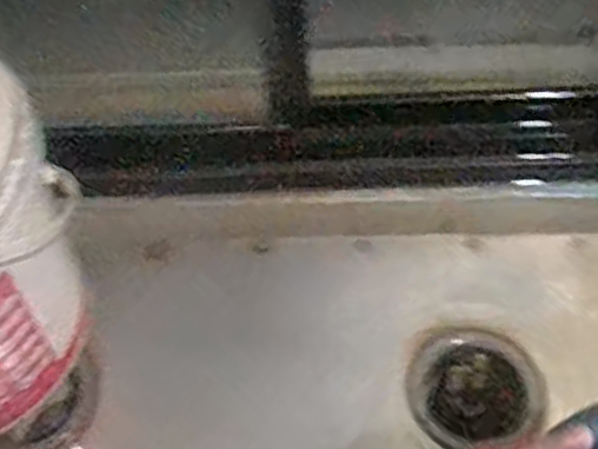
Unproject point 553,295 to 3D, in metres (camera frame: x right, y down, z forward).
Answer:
(0.280, 0.076, 0.937)

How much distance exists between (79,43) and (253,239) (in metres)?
0.299

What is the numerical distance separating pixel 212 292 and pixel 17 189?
1.160ft

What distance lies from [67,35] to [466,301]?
0.524m

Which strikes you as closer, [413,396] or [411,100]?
[413,396]

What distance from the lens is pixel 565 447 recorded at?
0.523 m

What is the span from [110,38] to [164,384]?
15.27 inches

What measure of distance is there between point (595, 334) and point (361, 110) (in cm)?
35.2

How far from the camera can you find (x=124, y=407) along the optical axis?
0.928m

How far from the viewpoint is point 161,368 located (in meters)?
0.942

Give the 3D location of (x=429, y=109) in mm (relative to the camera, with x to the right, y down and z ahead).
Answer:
(152, -136, 970)

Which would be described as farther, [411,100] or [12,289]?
[411,100]

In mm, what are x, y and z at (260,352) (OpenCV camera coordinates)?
(-44, 144, 958)

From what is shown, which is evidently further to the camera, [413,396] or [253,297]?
[253,297]

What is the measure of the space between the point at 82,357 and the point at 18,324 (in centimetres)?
14.3

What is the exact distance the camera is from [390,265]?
97.0cm

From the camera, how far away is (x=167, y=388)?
0.938 meters

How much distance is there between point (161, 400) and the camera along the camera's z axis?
93.4cm

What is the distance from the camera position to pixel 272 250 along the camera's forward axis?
97.9 centimetres

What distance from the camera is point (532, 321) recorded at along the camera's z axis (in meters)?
0.928

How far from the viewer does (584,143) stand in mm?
965

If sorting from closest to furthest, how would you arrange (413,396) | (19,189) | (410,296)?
(19,189) < (413,396) < (410,296)

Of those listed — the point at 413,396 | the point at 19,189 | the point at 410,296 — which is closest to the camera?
the point at 19,189
